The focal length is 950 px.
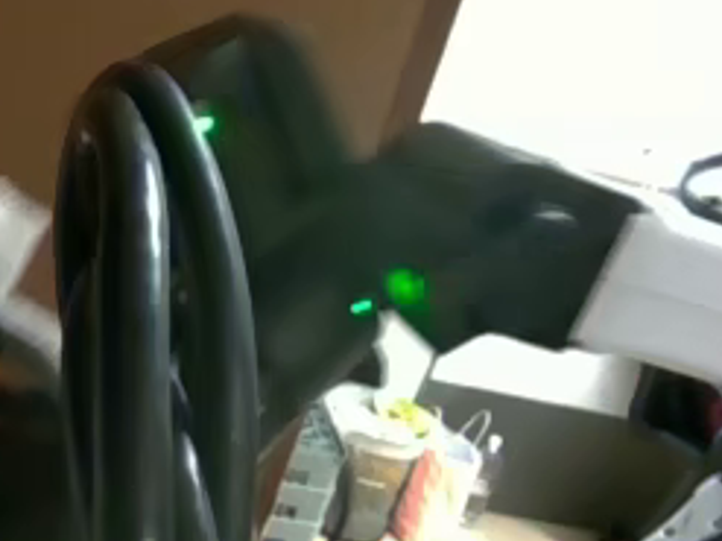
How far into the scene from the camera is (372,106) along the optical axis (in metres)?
0.894

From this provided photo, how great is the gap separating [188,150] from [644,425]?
2.716 meters

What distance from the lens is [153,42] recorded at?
84.0 centimetres

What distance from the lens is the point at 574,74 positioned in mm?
2384

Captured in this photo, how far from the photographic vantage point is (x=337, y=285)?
0.970ft

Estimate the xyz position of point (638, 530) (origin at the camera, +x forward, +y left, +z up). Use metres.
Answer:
(2.914, -0.794, -0.764)

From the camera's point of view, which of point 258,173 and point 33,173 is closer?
point 258,173

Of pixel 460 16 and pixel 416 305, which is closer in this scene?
pixel 416 305

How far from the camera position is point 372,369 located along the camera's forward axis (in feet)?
1.107

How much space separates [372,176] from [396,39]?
1.992 ft

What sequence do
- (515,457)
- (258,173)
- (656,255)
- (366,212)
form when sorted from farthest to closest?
(515,457)
(656,255)
(366,212)
(258,173)

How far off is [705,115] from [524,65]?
0.461 meters

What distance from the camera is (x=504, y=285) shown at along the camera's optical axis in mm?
307

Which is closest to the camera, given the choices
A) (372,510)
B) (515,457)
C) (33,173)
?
(33,173)

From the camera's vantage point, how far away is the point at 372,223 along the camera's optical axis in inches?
11.80

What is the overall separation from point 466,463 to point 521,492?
271 mm

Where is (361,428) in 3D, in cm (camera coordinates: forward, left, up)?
(254.8, 0.8, -42.1)

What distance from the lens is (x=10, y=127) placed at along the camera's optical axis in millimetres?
837

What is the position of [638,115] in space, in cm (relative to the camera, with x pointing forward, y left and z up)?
(244.2, -64.8, 36.7)

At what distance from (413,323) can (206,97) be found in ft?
0.320

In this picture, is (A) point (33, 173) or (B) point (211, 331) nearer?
(B) point (211, 331)

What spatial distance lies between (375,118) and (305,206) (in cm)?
61.8

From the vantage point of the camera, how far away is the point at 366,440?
253.8 centimetres
